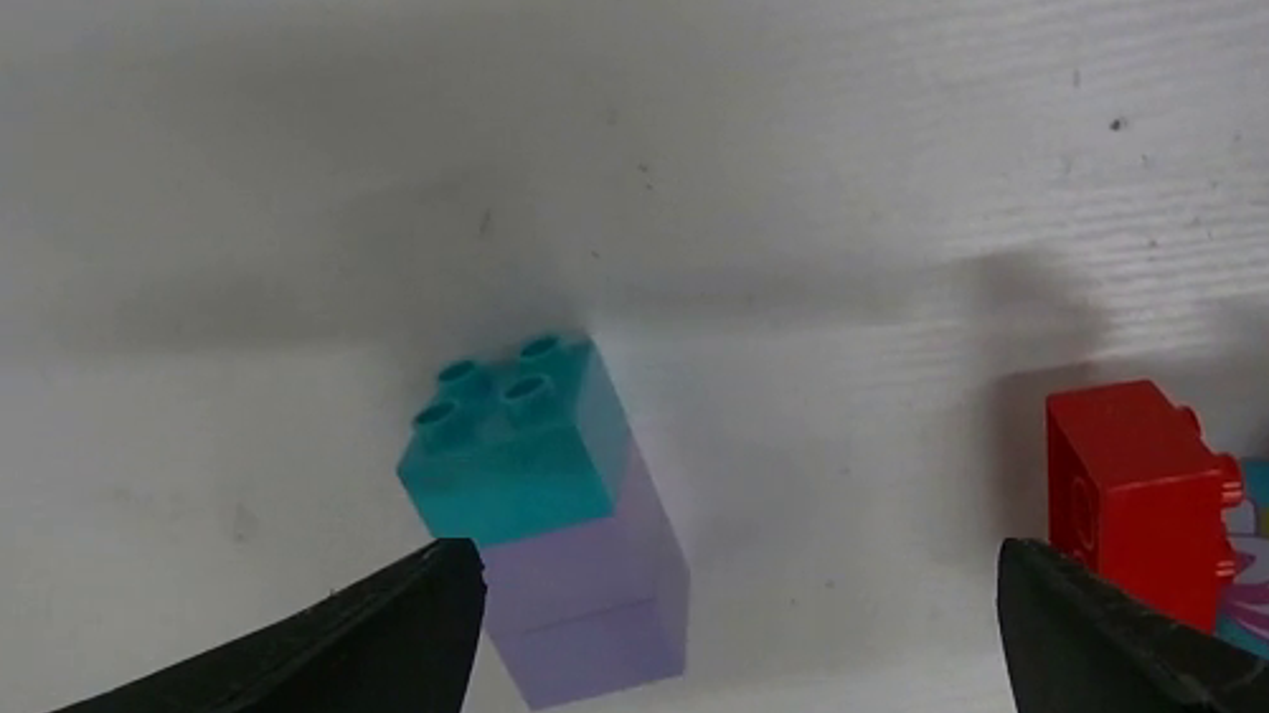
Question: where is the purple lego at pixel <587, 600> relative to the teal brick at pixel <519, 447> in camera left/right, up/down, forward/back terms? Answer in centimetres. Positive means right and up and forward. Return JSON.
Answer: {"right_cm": 0.9, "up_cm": -2.7, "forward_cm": 1.5}

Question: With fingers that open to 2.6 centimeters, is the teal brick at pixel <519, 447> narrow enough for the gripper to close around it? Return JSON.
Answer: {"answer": false}

